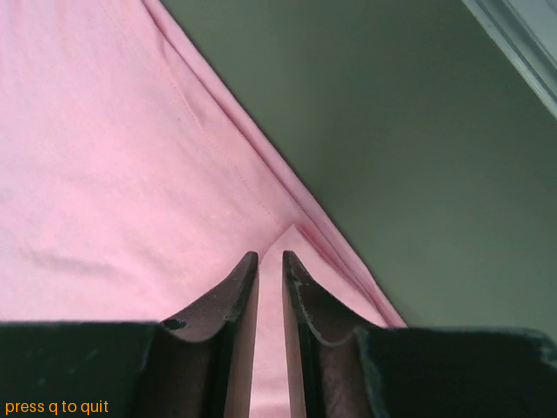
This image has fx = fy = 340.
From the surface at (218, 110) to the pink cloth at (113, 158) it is 82 millimetres.
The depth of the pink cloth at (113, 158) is 209 millimetres.
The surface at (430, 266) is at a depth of 157 millimetres.
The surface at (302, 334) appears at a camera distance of 66 millimetres.
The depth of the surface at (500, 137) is 132 millimetres.
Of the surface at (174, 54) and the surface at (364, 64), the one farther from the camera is the surface at (174, 54).
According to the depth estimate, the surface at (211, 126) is 176 millimetres from the camera.
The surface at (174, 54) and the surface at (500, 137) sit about 155 millimetres from each other.
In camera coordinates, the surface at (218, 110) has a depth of 172 millimetres.
